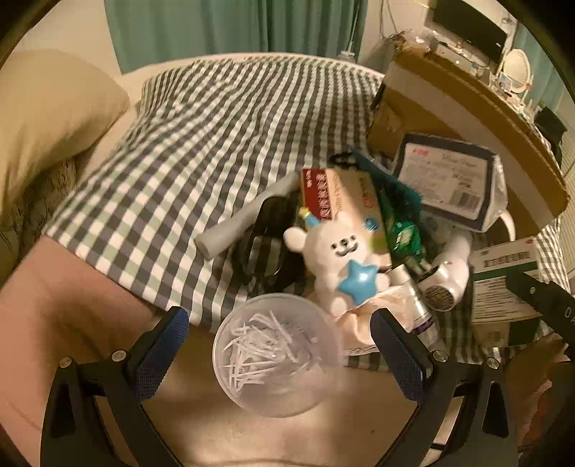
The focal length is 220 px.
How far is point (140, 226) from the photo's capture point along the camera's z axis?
13.7 centimetres

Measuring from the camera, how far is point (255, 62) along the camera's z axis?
0.385m

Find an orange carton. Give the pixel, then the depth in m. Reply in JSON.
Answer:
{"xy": [341, 195], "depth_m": 0.194}

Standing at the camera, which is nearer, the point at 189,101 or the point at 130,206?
the point at 130,206

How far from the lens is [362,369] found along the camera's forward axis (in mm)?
151

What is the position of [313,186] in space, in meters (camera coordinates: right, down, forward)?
(0.031, -0.056, 0.199)

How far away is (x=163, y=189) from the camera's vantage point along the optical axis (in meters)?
0.161

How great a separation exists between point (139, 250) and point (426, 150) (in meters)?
0.276

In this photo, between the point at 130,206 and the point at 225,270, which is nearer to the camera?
the point at 130,206

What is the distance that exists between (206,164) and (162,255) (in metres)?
0.127

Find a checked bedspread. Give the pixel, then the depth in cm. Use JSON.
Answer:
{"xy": [187, 136], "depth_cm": 21.4}

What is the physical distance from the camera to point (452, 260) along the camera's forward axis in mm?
154

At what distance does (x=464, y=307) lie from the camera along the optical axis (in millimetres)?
169

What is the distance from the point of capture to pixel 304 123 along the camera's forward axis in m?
0.286

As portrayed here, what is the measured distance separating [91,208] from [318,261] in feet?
0.545

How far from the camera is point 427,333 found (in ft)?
0.494

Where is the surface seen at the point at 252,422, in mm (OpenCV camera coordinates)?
(-21, 137, 131)

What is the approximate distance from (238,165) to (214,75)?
0.266 metres

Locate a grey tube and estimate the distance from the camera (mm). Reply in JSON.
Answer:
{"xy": [244, 219], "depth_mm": 191}

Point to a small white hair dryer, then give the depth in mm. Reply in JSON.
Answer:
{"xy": [447, 276], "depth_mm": 145}

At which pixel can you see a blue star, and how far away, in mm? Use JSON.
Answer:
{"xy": [360, 282], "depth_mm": 128}

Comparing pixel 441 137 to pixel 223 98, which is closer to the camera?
pixel 441 137
